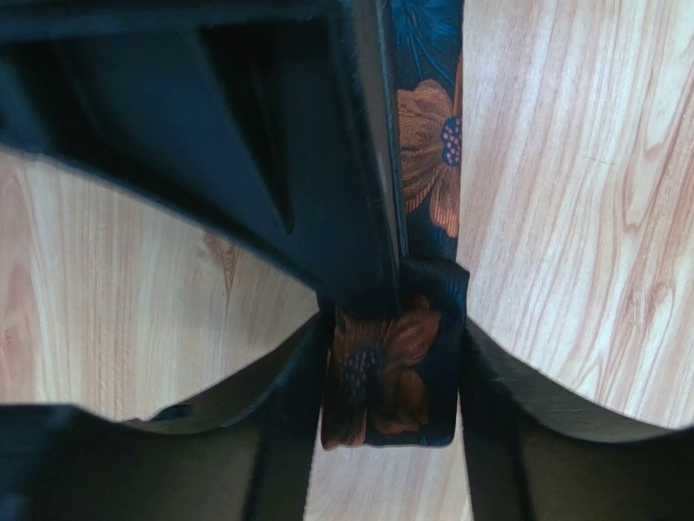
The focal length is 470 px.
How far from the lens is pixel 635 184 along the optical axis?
14.1cm

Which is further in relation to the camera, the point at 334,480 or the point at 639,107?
the point at 334,480

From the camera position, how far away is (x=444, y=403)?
0.385ft

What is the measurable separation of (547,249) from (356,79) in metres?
0.10

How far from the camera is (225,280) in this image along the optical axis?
0.15 meters

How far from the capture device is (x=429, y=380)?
11.7cm

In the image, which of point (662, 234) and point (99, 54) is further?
point (662, 234)

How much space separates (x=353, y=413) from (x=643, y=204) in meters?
0.11

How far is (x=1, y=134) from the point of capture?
0.274 ft

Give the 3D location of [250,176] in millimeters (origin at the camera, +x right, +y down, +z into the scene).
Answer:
(-17, -15, 85)

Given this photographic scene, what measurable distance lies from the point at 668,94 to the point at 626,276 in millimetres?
58

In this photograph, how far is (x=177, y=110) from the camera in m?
0.08

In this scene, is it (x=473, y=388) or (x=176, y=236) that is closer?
(x=473, y=388)

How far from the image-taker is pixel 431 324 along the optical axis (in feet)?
0.38

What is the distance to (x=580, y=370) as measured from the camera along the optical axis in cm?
15.6

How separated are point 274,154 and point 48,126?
3.6 centimetres

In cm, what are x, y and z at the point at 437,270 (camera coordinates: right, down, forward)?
(2.2, 0.3, 11.3)
